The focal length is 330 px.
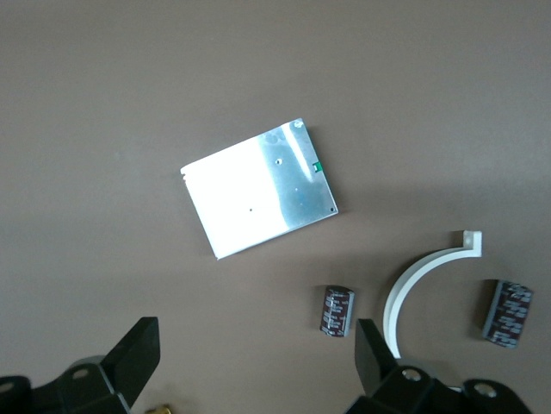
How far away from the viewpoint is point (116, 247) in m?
0.384

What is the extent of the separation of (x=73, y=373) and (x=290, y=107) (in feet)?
1.018

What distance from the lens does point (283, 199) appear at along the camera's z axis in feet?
1.067

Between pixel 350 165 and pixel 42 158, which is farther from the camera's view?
pixel 42 158

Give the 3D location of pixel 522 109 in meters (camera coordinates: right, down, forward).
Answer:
(0.249, -0.103, 0.338)

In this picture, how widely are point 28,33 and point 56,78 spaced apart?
0.059m

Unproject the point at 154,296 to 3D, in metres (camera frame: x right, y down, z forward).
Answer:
(-0.143, 0.099, 0.384)

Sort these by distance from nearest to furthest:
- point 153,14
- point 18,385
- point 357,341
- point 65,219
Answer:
point 18,385 < point 357,341 < point 153,14 < point 65,219

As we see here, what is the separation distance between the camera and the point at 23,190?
1.275ft

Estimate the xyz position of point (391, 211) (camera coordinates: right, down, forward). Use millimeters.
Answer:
(120, 1, 355)

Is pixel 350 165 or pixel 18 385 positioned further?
pixel 350 165

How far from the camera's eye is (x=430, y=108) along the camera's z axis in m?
0.345

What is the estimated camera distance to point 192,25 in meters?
0.361

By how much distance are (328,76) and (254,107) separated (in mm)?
85

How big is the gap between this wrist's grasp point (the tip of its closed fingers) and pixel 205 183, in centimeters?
19.8

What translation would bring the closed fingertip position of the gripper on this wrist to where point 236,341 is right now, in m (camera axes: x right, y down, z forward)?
(-0.037, 0.086, 0.215)

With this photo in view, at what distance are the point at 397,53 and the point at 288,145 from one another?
6.04 inches

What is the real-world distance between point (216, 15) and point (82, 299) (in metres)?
0.357

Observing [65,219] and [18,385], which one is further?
[65,219]

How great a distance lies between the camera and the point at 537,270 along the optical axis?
347mm

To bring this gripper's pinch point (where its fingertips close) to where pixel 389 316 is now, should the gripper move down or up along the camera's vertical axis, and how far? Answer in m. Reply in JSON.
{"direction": "down", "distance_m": 0.046}

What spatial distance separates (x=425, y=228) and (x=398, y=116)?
123mm

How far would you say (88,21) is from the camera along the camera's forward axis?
370mm

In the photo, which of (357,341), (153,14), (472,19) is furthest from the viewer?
(153,14)

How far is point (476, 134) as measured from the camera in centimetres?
34.3

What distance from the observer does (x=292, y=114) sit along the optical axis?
357 mm

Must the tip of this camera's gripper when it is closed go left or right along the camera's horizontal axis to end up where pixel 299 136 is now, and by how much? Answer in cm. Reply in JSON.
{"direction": "right", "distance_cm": 3.0}
